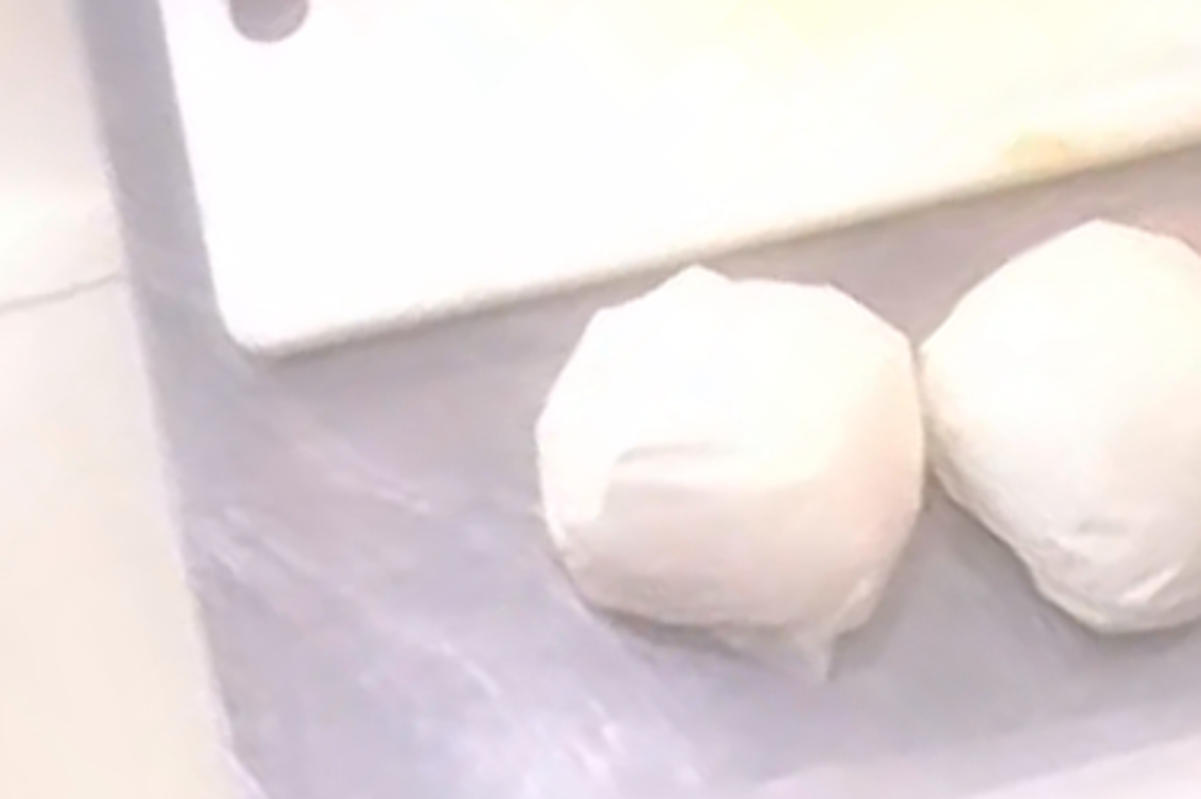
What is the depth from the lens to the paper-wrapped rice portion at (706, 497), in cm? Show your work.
Opposite edges: (734, 278), (737, 649)
Actual size across the view ~ 8.5 cm
Apparent size = sqrt((737 - 734)**2 + (649 - 278)**2) = 371 px
Focal length ~ 2260 px
Distance = focal length * actual size / apparent size = 2260 * 8.5 / 371 = 51.8 cm
